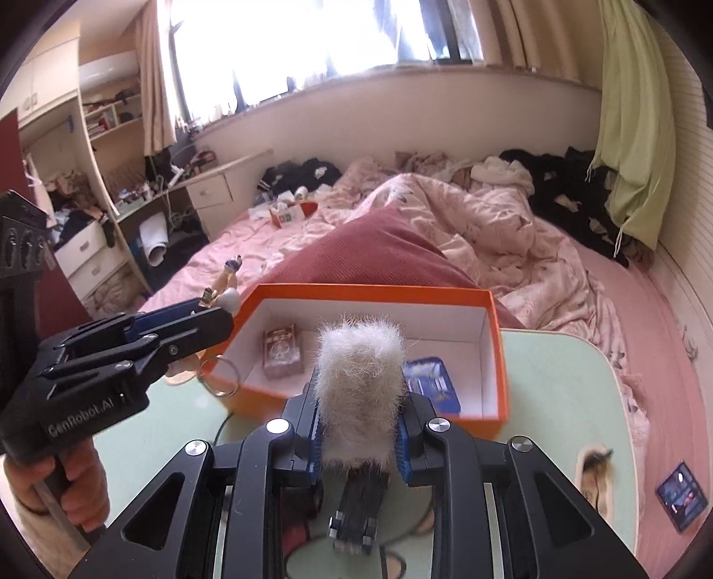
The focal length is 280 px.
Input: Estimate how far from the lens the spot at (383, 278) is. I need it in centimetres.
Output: Approx. 32.5 centimetres
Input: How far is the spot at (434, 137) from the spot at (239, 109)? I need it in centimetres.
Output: Approx. 123.9 centimetres
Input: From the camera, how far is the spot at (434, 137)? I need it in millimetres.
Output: Approx. 1055 millimetres
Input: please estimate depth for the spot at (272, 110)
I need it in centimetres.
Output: Approx. 121.6 centimetres
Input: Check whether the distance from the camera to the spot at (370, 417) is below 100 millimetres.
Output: Yes
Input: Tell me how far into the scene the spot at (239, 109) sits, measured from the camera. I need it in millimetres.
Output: Approx. 1323 millimetres
